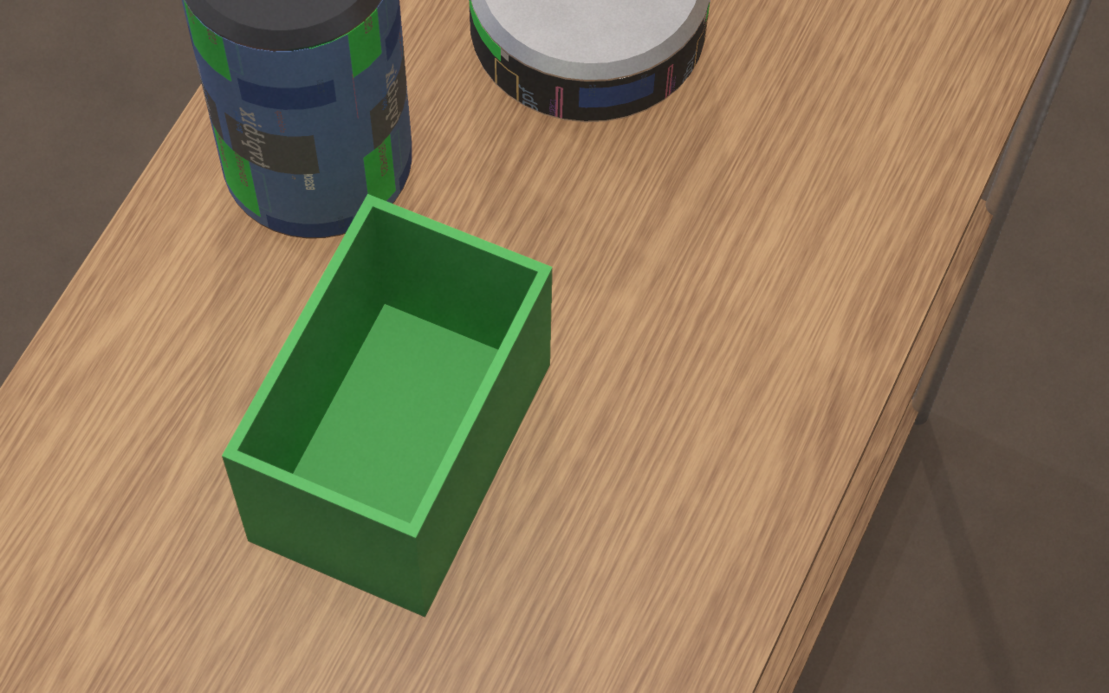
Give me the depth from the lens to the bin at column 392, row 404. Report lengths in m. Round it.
0.73 m or so.
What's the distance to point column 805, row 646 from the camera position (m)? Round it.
Roughly 1.15 m.
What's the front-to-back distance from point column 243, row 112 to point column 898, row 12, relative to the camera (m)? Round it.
Point column 898, row 12 sits 0.11 m further back.
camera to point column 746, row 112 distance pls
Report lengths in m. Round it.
0.78 m.
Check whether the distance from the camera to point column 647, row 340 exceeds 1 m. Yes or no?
No.
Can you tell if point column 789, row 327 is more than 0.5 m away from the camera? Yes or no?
Yes.
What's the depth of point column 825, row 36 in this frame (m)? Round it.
Around 0.80 m.
